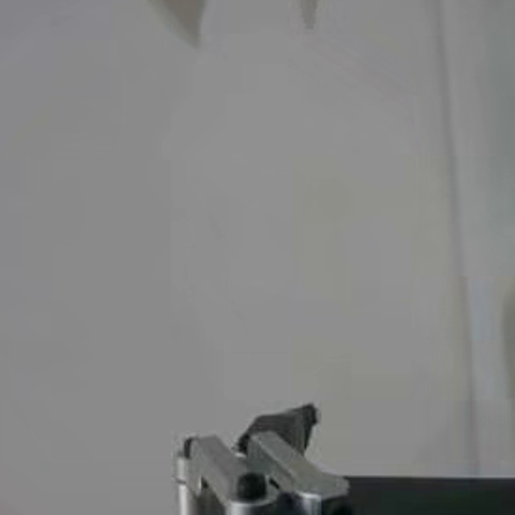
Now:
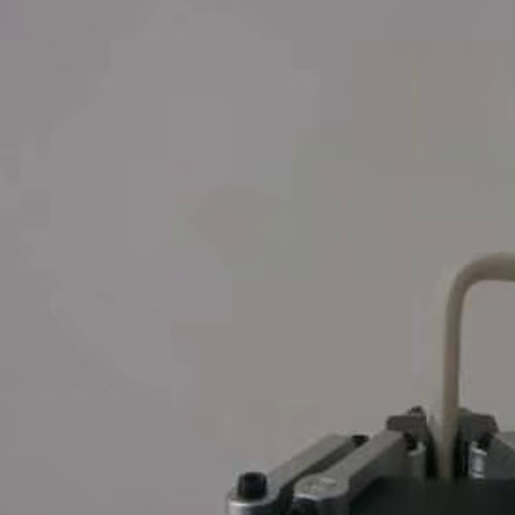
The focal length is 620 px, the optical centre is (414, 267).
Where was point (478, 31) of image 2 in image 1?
[122, 65]
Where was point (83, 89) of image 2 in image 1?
out of view
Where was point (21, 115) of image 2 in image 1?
out of view
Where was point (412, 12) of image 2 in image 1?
[50, 52]
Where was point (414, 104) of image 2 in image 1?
[67, 146]
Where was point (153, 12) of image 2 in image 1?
out of view
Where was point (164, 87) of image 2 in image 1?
out of view
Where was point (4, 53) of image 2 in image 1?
out of view
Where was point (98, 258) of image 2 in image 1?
out of view
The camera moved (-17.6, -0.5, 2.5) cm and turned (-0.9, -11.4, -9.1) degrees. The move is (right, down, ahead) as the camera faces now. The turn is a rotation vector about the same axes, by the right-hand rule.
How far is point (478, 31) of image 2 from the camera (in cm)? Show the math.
Same point in image 1: (122, 65)
Lens distortion: small
Without the rotation = (122, 65) rotated by (0.9, 11.4, 9.1) degrees = (293, 36)
Disparity in x = 293 - 478 = -185 px
Pixels from centre = 293 - 414 = -121 px
Depth = (focal length * move right - pixels from centre * move ahead) / disparity = (620 * (-17.6) - (-121) * 2.5) / (-185) = (-10912 - (-302.5)) / (-185) = -10609.5 / (-185) = 57.3 cm
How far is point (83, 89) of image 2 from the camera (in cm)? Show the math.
Same point in image 1: out of view, so can't triangulate
Depth by eye ~ 59.8 cm
